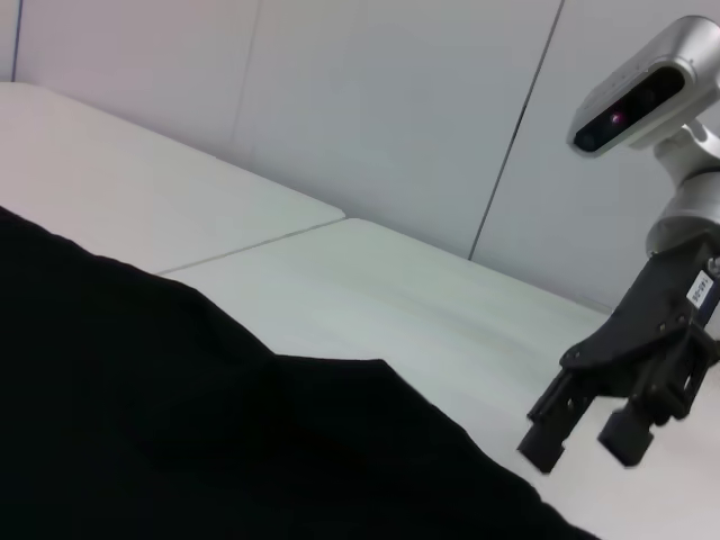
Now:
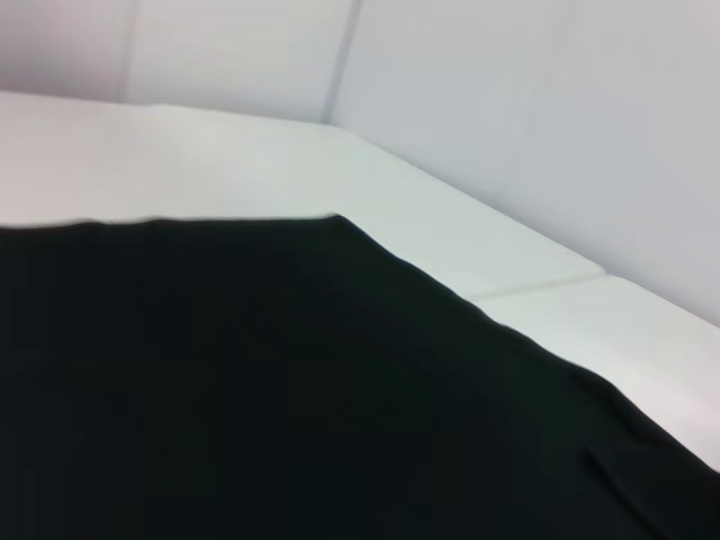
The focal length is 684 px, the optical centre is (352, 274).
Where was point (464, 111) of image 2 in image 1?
[171, 52]
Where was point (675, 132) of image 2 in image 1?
[391, 58]
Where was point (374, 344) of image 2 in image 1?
[30, 353]
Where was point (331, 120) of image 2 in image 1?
[17, 76]
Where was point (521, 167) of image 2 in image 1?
[244, 110]
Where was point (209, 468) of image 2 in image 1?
out of view
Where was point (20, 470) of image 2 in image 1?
out of view
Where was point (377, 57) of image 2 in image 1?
out of view
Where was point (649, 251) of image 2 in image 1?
[385, 187]
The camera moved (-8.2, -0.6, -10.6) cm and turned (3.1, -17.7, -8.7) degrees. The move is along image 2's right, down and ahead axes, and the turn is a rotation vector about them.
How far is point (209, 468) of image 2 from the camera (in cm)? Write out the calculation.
Match in image 1: out of view, so can't triangulate
Depth ~ 37.1 cm
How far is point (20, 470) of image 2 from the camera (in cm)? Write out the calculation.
Match in image 1: out of view, so can't triangulate
Depth ~ 33.1 cm
